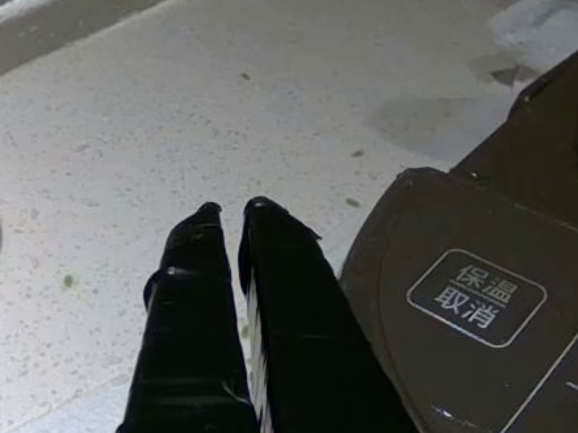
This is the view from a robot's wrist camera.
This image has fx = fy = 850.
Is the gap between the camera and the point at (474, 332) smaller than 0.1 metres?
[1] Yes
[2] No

2

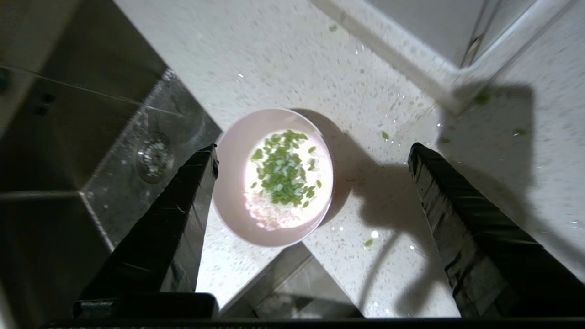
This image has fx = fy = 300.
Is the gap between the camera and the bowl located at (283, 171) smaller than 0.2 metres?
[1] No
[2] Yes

1

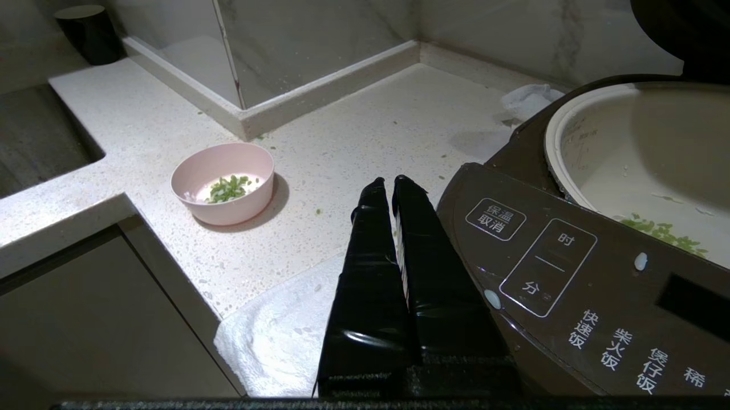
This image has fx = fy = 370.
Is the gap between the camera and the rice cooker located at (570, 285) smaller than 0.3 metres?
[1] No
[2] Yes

2

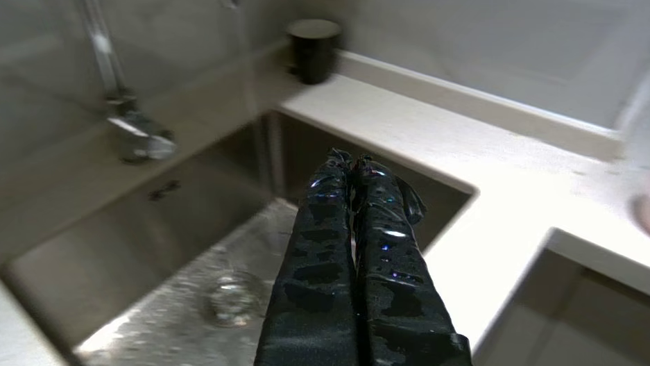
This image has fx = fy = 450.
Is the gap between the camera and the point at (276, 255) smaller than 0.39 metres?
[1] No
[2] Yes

1

